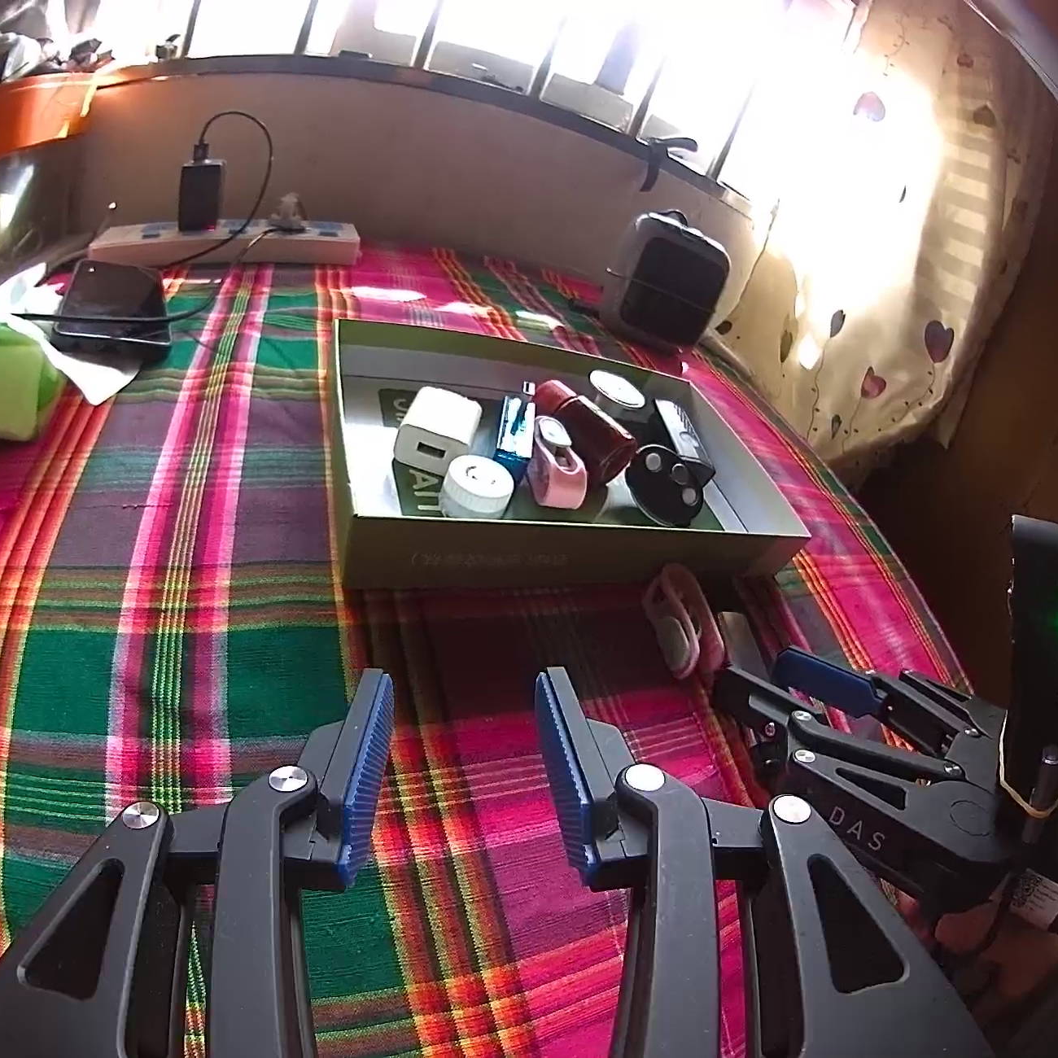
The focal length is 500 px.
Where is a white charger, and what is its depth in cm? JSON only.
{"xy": [441, 424], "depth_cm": 21.2}
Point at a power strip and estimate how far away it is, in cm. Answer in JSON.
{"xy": [156, 244], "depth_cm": 31.1}
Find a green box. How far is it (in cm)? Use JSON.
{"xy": [395, 538], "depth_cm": 15.4}
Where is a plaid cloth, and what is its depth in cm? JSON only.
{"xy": [102, 615], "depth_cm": 13.6}
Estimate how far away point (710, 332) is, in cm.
55.1
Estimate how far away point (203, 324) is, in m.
0.266
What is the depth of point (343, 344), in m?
0.243
